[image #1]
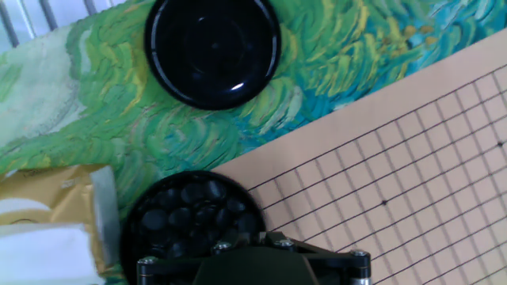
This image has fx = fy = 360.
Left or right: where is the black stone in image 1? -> left
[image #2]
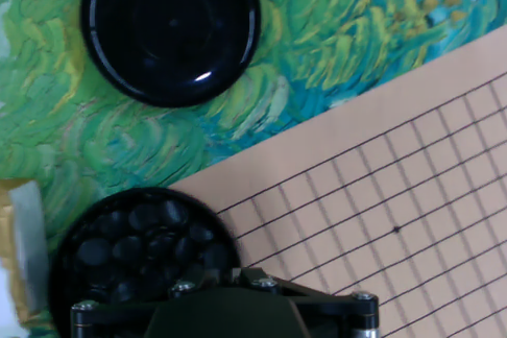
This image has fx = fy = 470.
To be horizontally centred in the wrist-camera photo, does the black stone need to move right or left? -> right
